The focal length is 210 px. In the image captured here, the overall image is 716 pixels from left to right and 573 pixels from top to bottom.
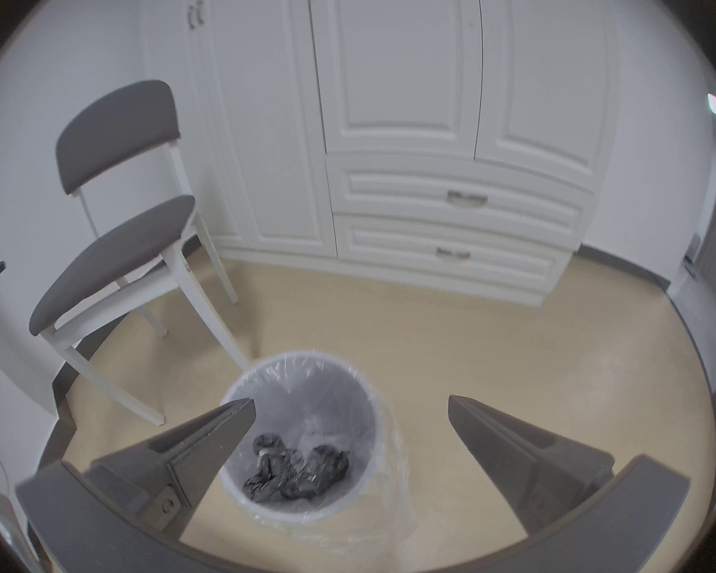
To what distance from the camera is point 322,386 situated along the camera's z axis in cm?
30.5

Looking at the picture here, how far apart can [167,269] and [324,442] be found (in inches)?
14.63

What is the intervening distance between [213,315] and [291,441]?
264 millimetres

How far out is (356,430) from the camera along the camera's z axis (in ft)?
0.848

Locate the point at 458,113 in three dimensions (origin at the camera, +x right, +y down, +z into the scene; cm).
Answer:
(24.3, -41.2, 39.3)

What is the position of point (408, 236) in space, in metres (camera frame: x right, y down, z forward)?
(0.161, -0.158, 0.653)

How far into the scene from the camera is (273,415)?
0.958 feet

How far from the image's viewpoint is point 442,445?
1.235 feet

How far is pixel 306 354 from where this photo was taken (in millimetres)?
303

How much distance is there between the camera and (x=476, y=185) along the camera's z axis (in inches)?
19.06

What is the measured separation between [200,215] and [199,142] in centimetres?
36.9

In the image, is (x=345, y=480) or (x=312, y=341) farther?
(x=312, y=341)

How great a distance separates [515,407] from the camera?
0.416m

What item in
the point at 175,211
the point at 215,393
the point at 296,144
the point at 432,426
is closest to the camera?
the point at 175,211

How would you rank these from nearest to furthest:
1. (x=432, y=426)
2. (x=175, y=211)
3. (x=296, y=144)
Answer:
(x=175, y=211) → (x=432, y=426) → (x=296, y=144)

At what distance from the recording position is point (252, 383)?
0.273 metres

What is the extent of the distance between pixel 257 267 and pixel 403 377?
2.592 ft

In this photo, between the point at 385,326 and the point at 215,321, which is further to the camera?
the point at 385,326

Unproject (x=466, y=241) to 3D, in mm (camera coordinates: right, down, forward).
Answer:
(332, -139, 599)

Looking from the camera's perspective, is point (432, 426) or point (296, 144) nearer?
point (432, 426)

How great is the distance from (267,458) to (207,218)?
3.333 feet

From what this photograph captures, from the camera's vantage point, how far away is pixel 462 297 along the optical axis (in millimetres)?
726

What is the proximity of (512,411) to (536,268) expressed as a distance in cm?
44.6
